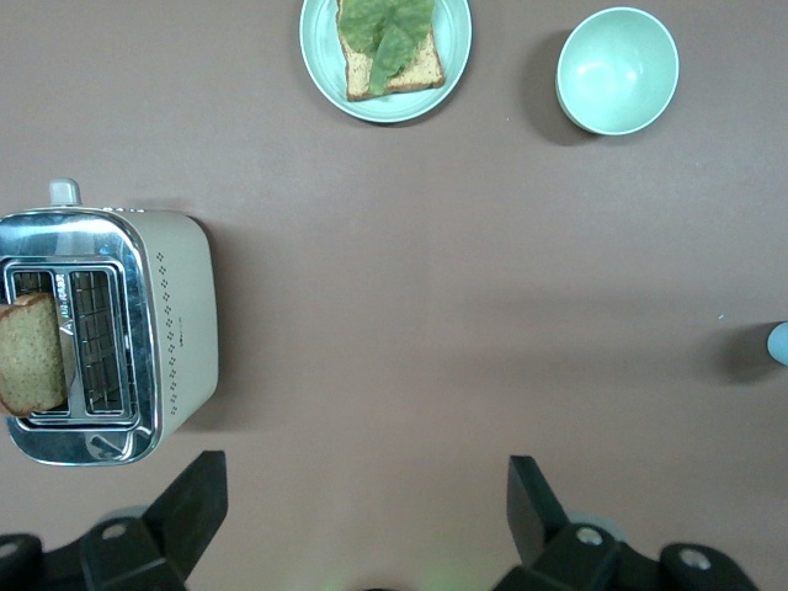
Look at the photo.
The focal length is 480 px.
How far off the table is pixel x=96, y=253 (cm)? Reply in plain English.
It's 17.7 cm up.
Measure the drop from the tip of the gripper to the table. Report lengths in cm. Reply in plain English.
I'd estimate 45.8 cm.
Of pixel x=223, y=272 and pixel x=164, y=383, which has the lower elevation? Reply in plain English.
Pixel x=223, y=272 is lower.
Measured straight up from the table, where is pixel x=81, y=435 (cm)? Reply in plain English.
It's 17.2 cm up.
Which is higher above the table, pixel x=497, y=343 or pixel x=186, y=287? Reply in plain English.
It's pixel x=186, y=287.
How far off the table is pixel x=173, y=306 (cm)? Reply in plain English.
Its height is 13.1 cm.
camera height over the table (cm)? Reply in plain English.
The camera is at 61.1 cm.
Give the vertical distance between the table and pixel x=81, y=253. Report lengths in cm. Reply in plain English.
It's 17.7 cm up.
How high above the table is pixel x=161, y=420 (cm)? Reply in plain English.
Its height is 16.8 cm.
